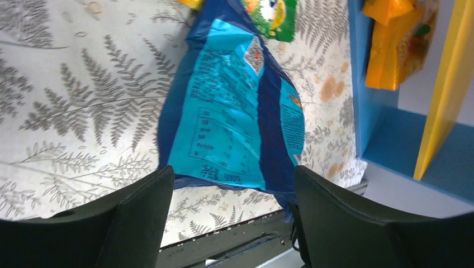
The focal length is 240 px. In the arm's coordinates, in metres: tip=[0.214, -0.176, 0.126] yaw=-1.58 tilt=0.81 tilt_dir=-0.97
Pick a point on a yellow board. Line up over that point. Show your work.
Yellow board: pixel (456, 64)
Where the gripper would land: (205, 148)
Error right in the image ≈ 0.404 m
Error up in the image ≈ 0.028 m
Image right, in the arm's axes = (cos(yaw), sin(yaw)) = (cos(-1.58), sin(-1.58)) = (-0.009, -1.000)
Image up, in the arm's axes = (-sin(yaw), cos(yaw)) = (1.000, -0.009)
Move = error right × image right + error up × image up = 0.404 × (-0.009, -1.000) + 0.028 × (1.000, -0.009) = (0.024, -0.404) m
New position = tip + move = (0.214, -0.176) + (0.024, -0.404) = (0.238, -0.580) m
Length of the move = √(0.024² + (-0.404)²) = 0.405 m
Lined up to begin with (within 0.02 m)? 0.405 ≥ 0.02, so no
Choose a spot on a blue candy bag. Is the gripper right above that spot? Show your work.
Blue candy bag: pixel (231, 128)
Where the gripper would land: (205, 148)
Error right in the image ≈ 0.029 m
Error up in the image ≈ 0.004 m
Image right, in the arm's axes = (cos(yaw), sin(yaw)) = (cos(-1.58), sin(-1.58)) = (-0.009, -1.000)
Image up, in the arm's axes = (-sin(yaw), cos(yaw)) = (1.000, -0.009)
Move = error right × image right + error up × image up = 0.029 × (-0.009, -1.000) + 0.004 × (1.000, -0.009) = (0.004, -0.029) m
New position = tip + move = (0.214, -0.176) + (0.004, -0.029) = (0.218, -0.205) m
Length of the move = √(0.004² + (-0.029)²) = 0.029 m
Lined up (within 0.02 m)? 0.029 ≥ 0.02, so no
